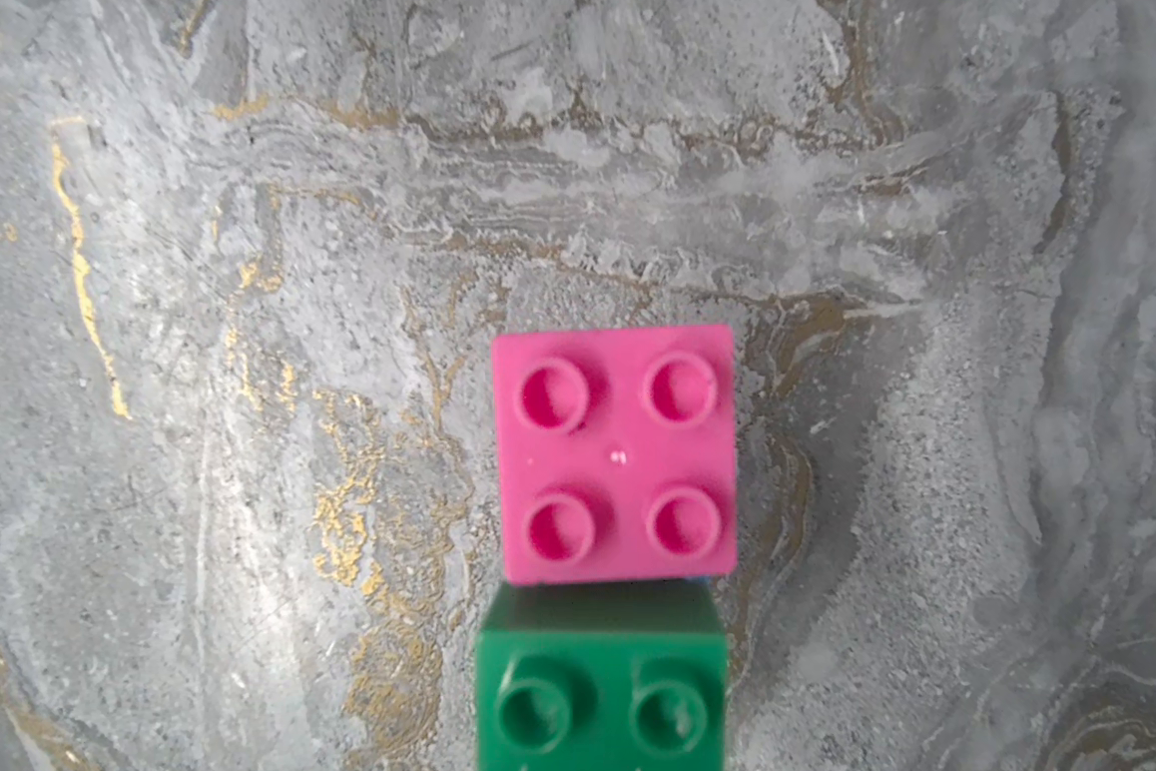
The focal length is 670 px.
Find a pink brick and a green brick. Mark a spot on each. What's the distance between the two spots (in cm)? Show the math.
Pink brick: at (617, 450), depth ≈ 8.7 cm
Green brick: at (603, 728), depth ≈ 8.0 cm
Offset across the image ≈ 3.1 cm
Depth offset = 8.7 - 8.0 = 0.7 cm
Total distance = √(offset across the image² + depth offset²) = √(3.1² + 0.7²) = 3.2 cm
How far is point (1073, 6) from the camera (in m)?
0.18
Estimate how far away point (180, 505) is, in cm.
17.9
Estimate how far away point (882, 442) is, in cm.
19.3
